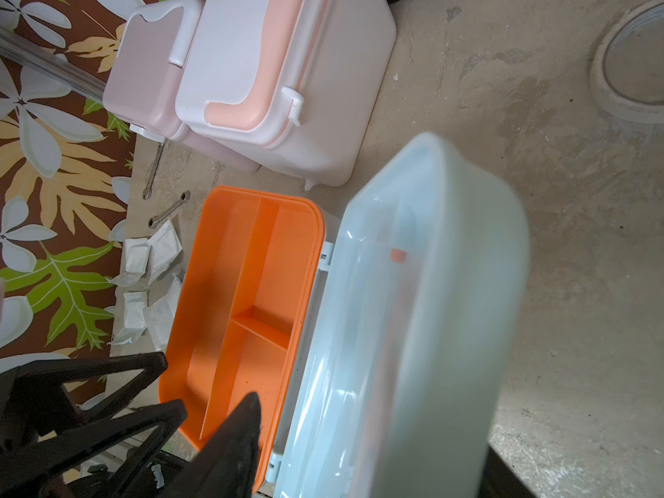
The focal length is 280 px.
**Question:** Check the photo: how much farther is the point at (341, 141) than the point at (508, 389) (inches)?
**Answer:** 3 in.

**Question:** Estimate, in the real 3D scene, the distance from the point at (576, 348) to the point at (235, 427). In inches, please.
**Answer:** 10 in.

**Question:** Guess how far the point at (590, 433) is from the lens. In inches, please.
**Answer:** 8 in.

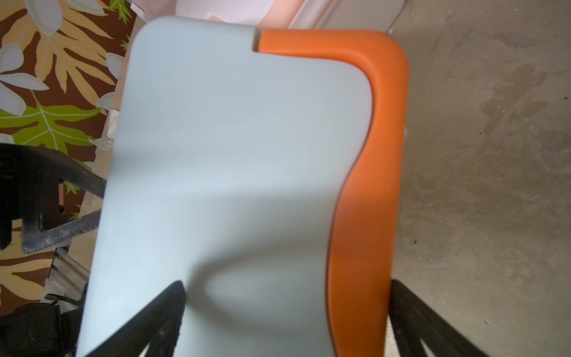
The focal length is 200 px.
**Question:** Estimate, in the real 3D scene, the distance from the point at (353, 213) to the orange handle at (371, 154). In inches, please.
**Answer:** 1 in.

**Question:** Guess how far the orange handle at (371, 154) is from the lens. In inches, please.
**Answer:** 3 in.

